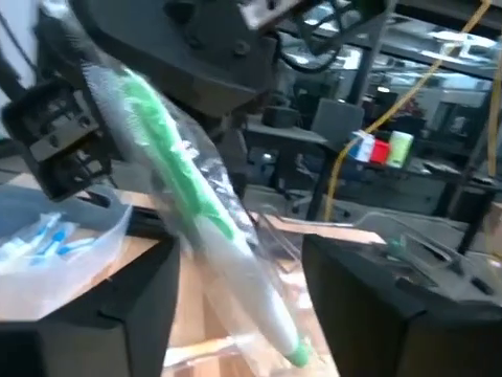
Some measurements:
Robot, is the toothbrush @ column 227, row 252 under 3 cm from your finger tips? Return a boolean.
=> true
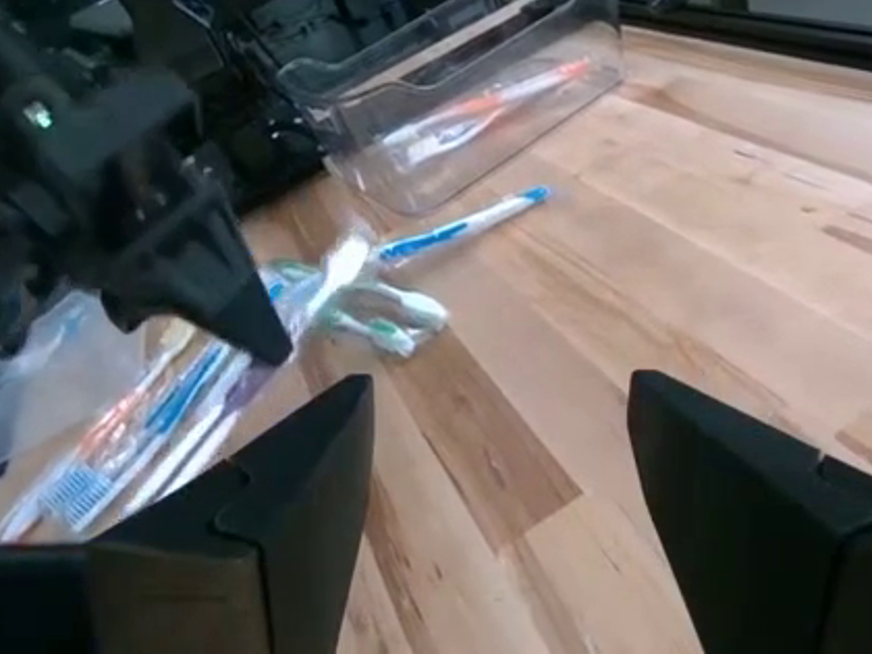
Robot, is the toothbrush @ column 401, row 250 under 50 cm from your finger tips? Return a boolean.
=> true
